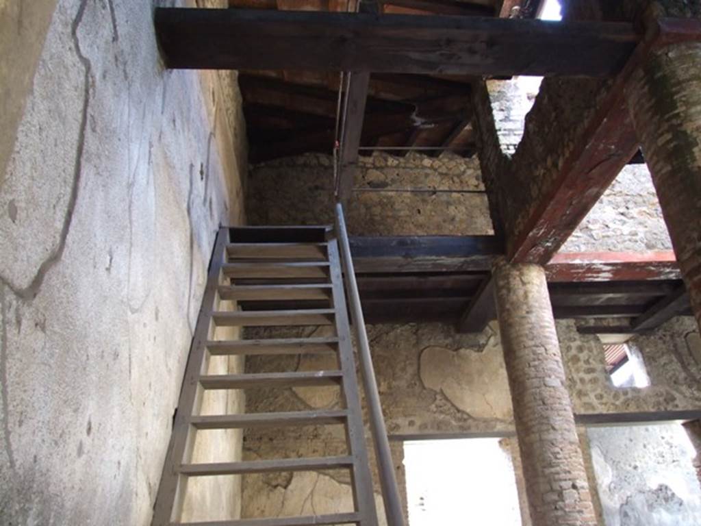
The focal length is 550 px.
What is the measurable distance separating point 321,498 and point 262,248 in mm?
3218

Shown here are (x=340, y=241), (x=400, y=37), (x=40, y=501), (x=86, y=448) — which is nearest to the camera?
(x=40, y=501)

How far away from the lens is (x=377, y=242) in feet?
18.1

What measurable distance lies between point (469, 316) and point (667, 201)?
13.8 ft

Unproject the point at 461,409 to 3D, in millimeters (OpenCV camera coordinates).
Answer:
(1412, 1855, 6934)

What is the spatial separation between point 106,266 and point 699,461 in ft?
26.7

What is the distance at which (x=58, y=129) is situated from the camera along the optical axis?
1637mm

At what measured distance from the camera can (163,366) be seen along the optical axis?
9.16ft

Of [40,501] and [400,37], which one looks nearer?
[40,501]

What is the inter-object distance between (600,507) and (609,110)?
5.37m

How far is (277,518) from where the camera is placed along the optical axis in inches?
96.8

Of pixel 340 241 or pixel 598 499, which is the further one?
pixel 598 499

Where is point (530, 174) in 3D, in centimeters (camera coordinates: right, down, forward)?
(161, -79, 488)

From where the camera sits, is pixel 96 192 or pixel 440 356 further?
pixel 440 356

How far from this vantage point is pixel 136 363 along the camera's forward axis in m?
2.37

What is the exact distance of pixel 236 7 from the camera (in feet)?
19.0

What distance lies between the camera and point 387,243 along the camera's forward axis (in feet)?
18.1

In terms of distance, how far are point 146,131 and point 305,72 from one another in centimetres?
457

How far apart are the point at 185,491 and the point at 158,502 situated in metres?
0.30

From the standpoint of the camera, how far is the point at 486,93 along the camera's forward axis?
6094 mm

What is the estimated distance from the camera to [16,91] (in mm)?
1375

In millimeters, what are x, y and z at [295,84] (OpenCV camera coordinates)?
(-711, -2301, 7047)

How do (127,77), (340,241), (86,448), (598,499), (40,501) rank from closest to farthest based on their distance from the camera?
(40,501) → (86,448) → (127,77) → (340,241) → (598,499)
